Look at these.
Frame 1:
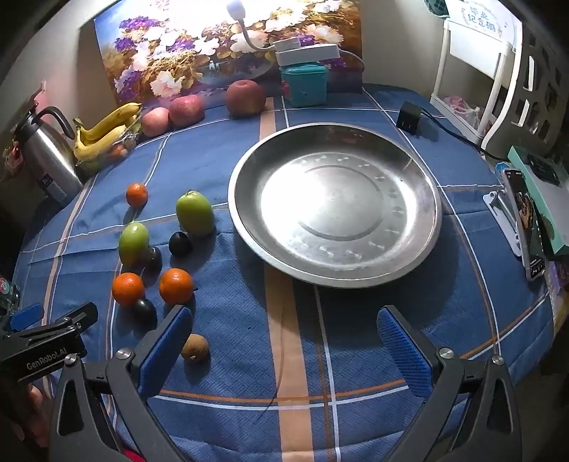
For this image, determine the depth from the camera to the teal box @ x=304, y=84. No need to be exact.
Estimated at 32 cm.

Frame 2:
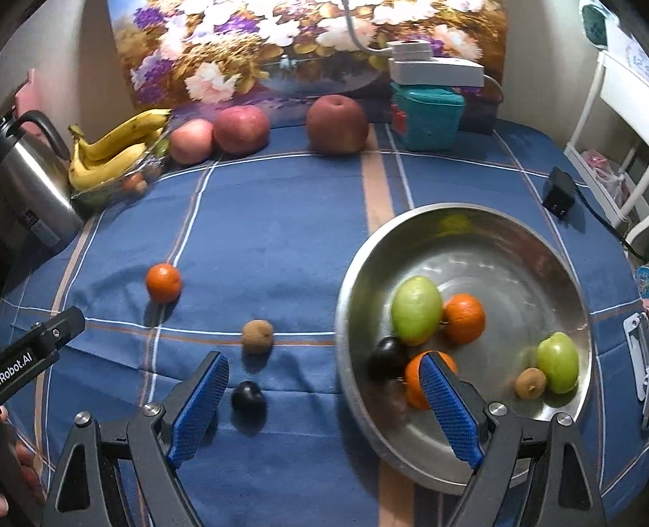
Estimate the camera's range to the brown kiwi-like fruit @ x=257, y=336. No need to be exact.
About 18 cm from the camera.

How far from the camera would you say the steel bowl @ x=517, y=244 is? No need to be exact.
I'd estimate 21 cm.

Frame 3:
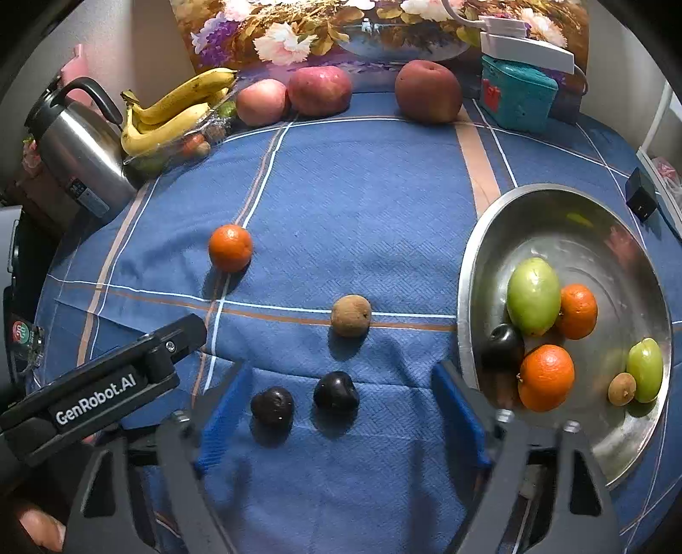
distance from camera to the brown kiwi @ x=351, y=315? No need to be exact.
It's 15 cm away.

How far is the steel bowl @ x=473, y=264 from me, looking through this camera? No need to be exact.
Its depth is about 13 cm.

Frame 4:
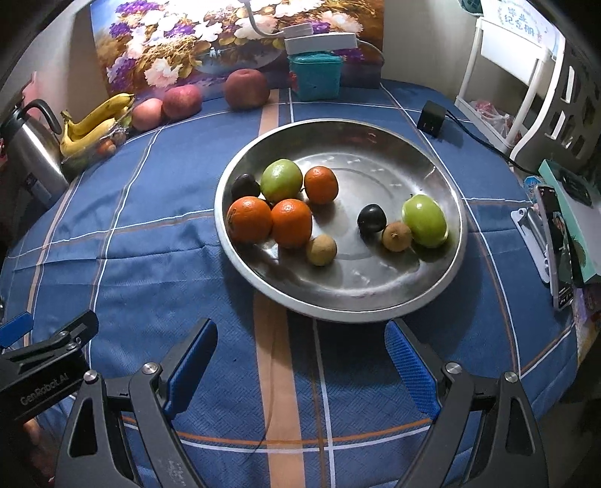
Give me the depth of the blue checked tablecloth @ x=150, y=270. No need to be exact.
About 19 cm.

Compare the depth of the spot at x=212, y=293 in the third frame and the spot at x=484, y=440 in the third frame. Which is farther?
Probably the spot at x=212, y=293 in the third frame.

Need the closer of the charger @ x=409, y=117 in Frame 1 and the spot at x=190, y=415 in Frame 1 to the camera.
The spot at x=190, y=415 in Frame 1 is nearer the lens.

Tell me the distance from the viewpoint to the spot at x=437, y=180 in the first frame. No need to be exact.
It's about 25 cm away.

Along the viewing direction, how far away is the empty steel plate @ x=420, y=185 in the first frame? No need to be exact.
Depth: 22 cm.

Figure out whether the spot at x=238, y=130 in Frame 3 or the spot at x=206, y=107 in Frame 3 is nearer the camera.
The closer one is the spot at x=206, y=107 in Frame 3.

